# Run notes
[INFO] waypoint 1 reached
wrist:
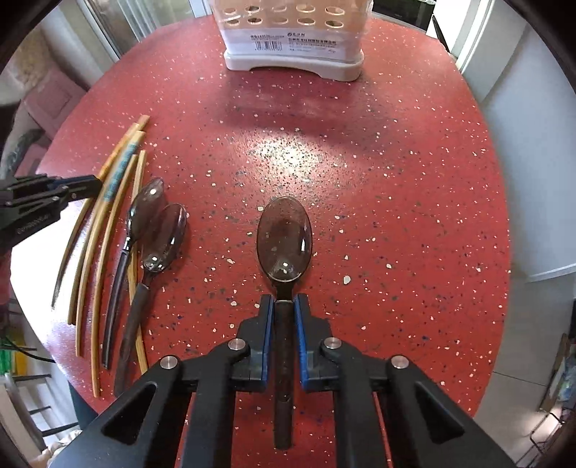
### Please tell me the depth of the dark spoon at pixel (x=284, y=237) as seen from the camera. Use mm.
130 millimeters

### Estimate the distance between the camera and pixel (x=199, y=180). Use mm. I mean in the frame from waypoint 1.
156 millimeters

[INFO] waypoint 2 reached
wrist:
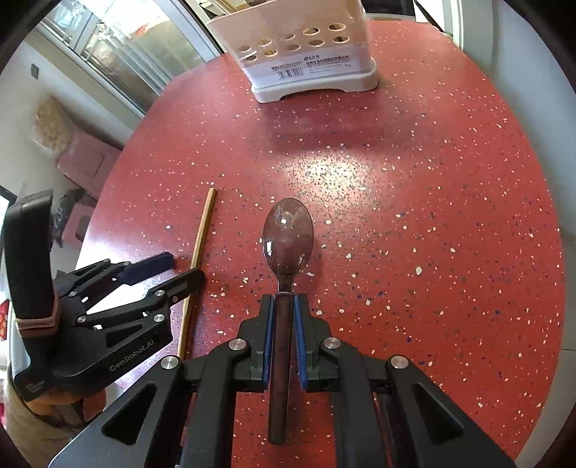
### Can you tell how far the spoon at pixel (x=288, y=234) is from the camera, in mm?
132 millimeters

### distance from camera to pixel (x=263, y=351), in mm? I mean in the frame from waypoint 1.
78 millimeters

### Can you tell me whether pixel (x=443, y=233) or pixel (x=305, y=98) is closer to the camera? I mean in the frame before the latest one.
Pixel (x=443, y=233)

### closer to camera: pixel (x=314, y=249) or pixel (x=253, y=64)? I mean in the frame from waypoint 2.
Pixel (x=314, y=249)

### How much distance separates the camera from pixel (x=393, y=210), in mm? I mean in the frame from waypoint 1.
140 millimeters

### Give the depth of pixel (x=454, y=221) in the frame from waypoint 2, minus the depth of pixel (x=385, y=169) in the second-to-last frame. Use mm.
-27 millimeters

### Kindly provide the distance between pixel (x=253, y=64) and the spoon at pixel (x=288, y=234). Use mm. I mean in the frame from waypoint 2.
203 millimeters

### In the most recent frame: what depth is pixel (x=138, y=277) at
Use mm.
172 millimeters

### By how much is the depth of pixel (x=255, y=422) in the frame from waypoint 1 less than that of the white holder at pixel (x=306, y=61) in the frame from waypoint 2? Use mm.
56 millimeters

